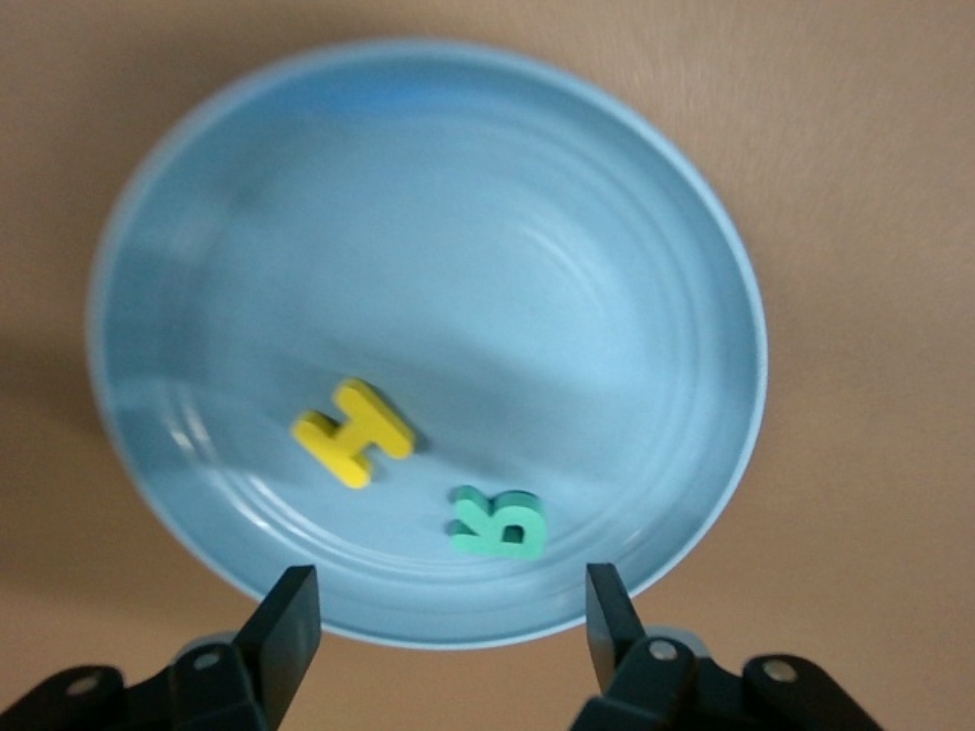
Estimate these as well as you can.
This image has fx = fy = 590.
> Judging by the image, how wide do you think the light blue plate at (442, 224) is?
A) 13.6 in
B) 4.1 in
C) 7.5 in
C
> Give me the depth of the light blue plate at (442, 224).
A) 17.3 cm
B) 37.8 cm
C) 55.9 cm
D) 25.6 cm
A
